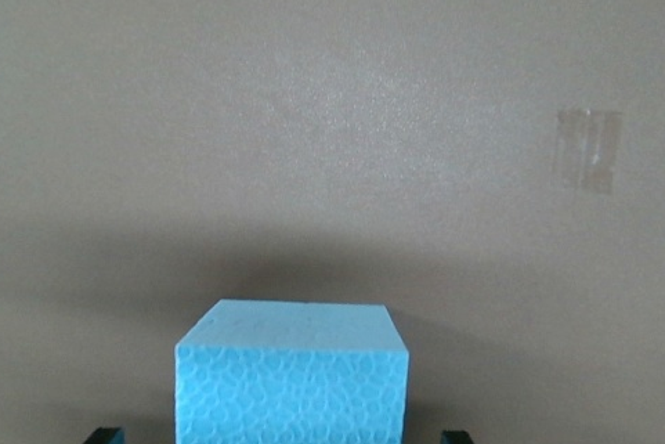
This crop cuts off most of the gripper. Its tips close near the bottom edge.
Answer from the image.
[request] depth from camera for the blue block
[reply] ~13.5 cm
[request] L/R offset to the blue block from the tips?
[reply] right 0.4 cm
